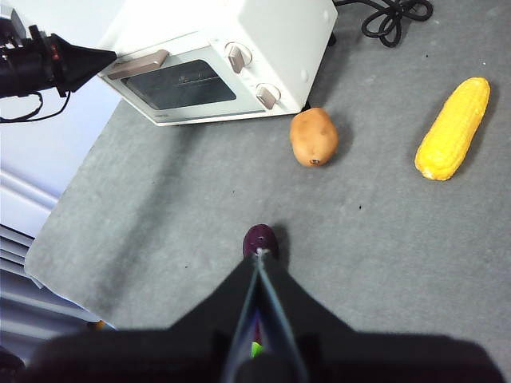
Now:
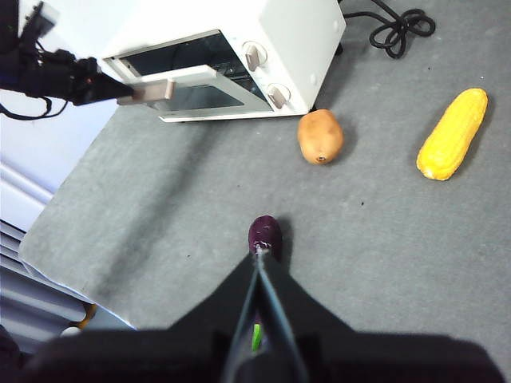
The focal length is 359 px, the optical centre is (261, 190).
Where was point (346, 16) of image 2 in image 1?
[337, 4]
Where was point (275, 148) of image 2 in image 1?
[269, 150]
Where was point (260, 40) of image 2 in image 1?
[243, 40]
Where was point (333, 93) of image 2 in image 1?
[327, 88]
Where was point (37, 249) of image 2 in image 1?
[41, 262]
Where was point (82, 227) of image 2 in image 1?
[83, 239]
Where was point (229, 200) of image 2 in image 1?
[225, 207]
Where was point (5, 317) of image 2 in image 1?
[23, 324]
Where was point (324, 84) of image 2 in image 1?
[317, 78]
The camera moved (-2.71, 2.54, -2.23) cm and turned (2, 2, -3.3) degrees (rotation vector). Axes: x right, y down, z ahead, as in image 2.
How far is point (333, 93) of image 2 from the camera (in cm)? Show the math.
Same point in image 1: (327, 88)
Lens distortion: small
Without the rotation = (327, 88) rotated by (-2, -2, 3.3) degrees = (319, 106)
Shift in x = 319 - 333 = -14 px
Pixels from centre = 319 - 261 = 58 px
Depth = (focal length * move right - pixels from centre * move ahead) / shift = (359 * (-2.71) - 58 * (-2.23)) / (-14) = (-972.89 - (-129.34)) / (-14) = -843.55 / (-14) = 60.3 cm
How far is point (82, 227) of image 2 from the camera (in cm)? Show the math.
Same point in image 1: (83, 239)
Lens distortion: small
Without the rotation = (83, 239) rotated by (-2, -2, 3.3) degrees = (63, 242)
Shift in x = 63 - 82 = -19 px
Pixels from centre = 63 - 261 = -198 px
Depth = (focal length * move right - pixels from centre * move ahead) / shift = (359 * (-2.71) - (-198) * (-2.23)) / (-19) = (-972.89 - 441.54) / (-19) = -1414.43 / (-19) = 74.4 cm
